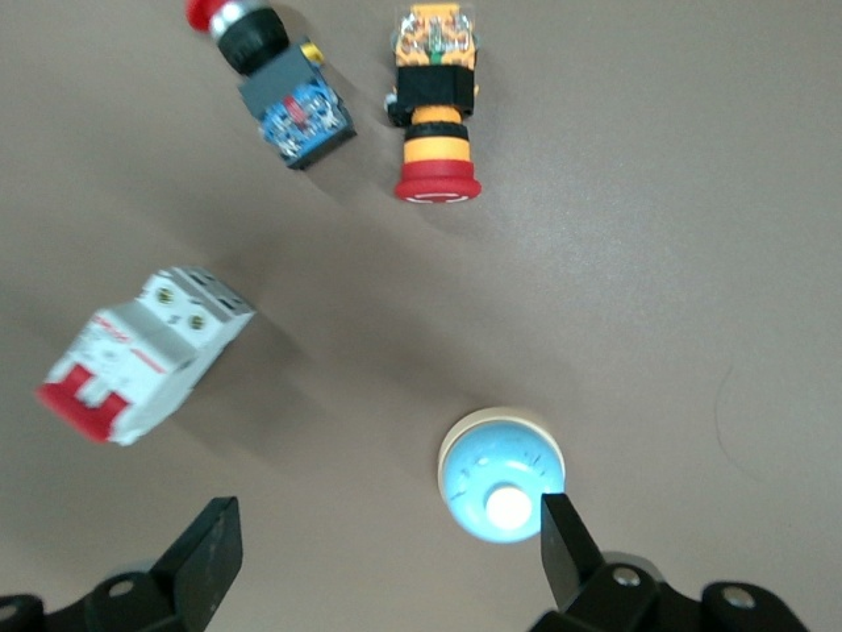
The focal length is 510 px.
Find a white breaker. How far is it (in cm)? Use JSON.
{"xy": [145, 349], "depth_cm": 19.9}
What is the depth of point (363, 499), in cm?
27.7
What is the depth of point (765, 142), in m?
0.233
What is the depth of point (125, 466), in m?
0.279
